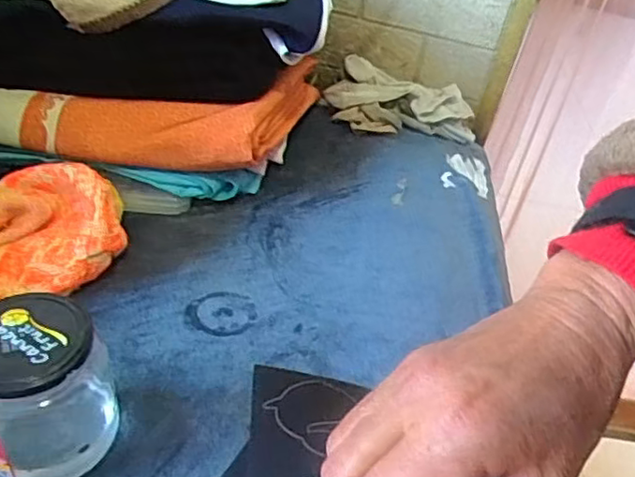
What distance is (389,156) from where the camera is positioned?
2.680 ft

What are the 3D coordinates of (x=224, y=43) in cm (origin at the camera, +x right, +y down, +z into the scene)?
(-9.5, -20.2, 66.7)

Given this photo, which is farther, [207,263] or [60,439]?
[207,263]

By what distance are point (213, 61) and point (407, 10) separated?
0.379 m

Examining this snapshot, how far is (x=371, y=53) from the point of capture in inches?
37.77

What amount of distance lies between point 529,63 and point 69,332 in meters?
0.918

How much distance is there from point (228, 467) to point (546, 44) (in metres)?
0.892

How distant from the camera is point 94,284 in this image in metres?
0.581

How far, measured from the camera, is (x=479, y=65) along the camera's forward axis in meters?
0.934

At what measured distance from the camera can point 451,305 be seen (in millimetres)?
595

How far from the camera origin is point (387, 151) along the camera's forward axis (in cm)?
82.9

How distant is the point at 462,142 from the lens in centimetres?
90.1

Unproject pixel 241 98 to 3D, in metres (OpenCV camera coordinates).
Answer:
(-0.081, -0.152, 0.699)

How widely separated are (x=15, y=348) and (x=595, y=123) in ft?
3.421

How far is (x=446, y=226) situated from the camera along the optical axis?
0.703 m

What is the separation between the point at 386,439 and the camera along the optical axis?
21.4 centimetres

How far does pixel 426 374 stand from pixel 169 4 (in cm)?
55.9

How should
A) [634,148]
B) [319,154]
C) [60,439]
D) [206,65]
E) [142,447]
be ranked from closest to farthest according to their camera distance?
1. [634,148]
2. [60,439]
3. [142,447]
4. [206,65]
5. [319,154]

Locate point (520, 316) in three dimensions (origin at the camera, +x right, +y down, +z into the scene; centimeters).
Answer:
(7.9, 3.0, 23.7)

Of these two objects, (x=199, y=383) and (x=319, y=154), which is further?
(x=319, y=154)

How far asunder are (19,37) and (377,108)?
0.438 meters

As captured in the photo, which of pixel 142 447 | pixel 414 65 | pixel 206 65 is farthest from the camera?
pixel 414 65

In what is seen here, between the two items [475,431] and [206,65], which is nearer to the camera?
[475,431]
